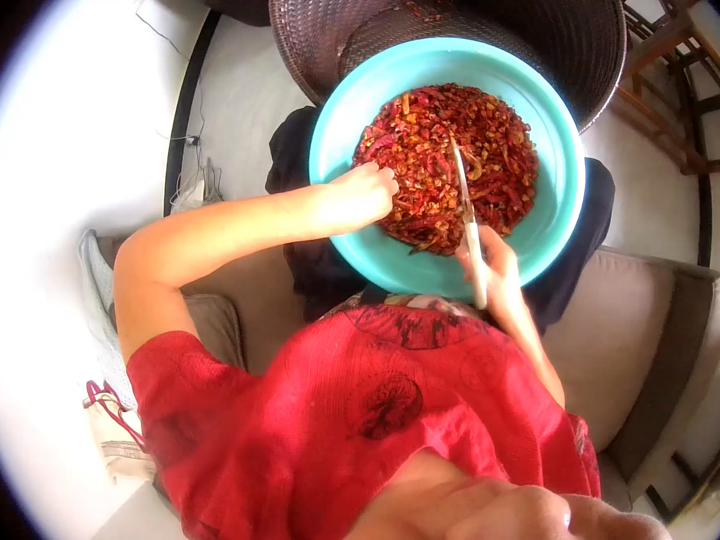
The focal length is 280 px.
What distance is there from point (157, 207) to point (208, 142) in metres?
0.35

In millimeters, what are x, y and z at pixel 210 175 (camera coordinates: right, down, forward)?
(-590, -365, 921)

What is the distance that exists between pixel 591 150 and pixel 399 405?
100.4cm

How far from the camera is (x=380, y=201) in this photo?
336 millimetres

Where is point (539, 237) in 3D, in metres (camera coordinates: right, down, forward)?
(0.264, -0.050, 0.345)

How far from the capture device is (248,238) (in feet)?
0.85

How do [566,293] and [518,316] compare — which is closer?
[518,316]

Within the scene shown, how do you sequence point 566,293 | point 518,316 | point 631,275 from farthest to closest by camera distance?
point 631,275 → point 566,293 → point 518,316

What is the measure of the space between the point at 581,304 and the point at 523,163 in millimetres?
312

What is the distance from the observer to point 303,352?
0.25 meters

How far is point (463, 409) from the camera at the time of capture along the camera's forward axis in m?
0.20

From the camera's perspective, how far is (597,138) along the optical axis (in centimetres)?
60.6

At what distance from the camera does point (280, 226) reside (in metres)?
0.28

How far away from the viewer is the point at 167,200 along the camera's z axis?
0.89 metres

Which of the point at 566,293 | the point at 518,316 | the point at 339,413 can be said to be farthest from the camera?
the point at 566,293

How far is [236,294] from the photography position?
61.0 centimetres

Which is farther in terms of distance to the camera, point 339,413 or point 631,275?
point 631,275

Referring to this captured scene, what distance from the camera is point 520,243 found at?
37.9 cm

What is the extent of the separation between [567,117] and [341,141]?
303mm

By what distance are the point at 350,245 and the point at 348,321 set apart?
12.2 centimetres

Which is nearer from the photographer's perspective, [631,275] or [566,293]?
[566,293]

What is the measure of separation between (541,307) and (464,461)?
31.2 centimetres

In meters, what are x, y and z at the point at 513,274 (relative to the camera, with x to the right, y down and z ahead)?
(0.186, 0.005, 0.302)
